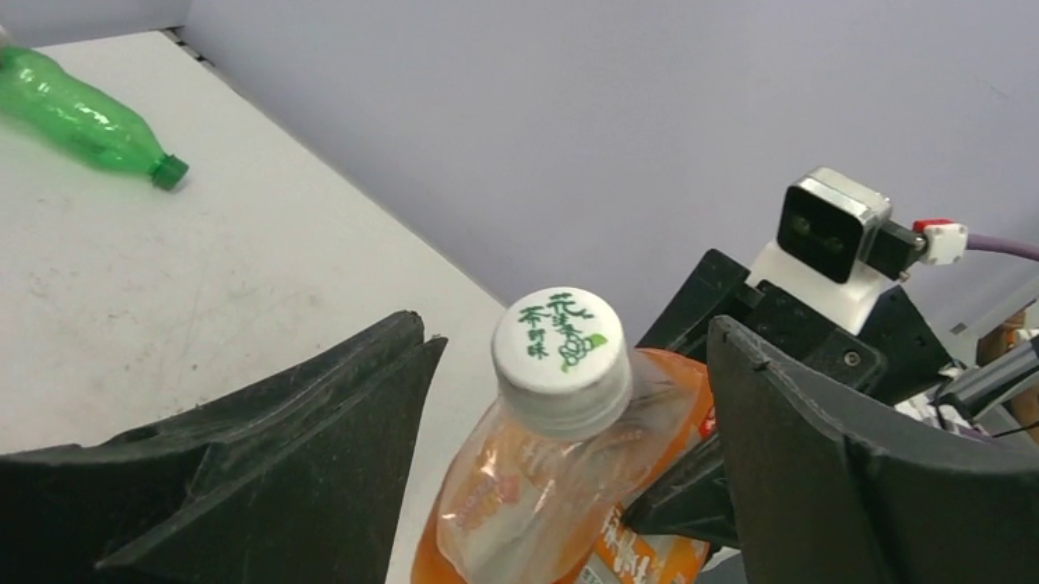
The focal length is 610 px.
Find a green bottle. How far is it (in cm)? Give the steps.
Location: (76, 115)
Endpoints: (66, 150), (100, 91)
Span in the image = √((100 − 66)² + (150 − 91)²) = 68 px
Actual span ≈ 6.2 cm
Depth = focal length × actual span ÷ span in the image = 610 × 6.2 ÷ 68 = 55.6 cm
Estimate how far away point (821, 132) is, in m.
0.67
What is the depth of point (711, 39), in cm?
63.4
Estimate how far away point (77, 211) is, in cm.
51.8
